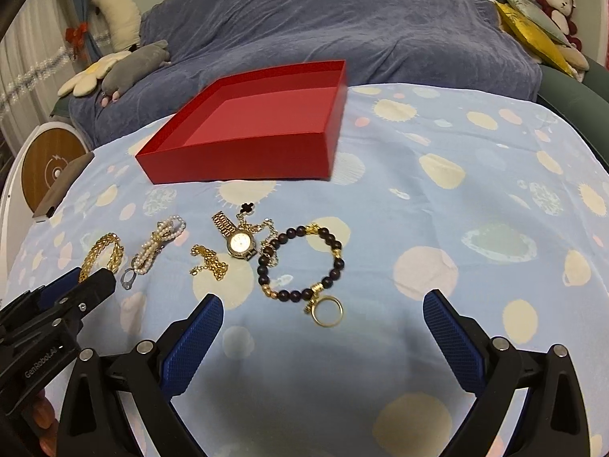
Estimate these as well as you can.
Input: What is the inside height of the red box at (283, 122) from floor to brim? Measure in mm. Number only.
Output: 47
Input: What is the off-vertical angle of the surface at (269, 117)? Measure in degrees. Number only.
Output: 89
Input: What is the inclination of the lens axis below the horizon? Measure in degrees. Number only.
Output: 51
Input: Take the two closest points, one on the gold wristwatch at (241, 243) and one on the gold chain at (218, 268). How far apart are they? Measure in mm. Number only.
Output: 9
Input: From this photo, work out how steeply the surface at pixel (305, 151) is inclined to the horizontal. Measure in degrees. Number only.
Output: 88
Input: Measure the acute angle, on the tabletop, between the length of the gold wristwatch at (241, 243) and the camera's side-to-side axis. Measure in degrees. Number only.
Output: 42
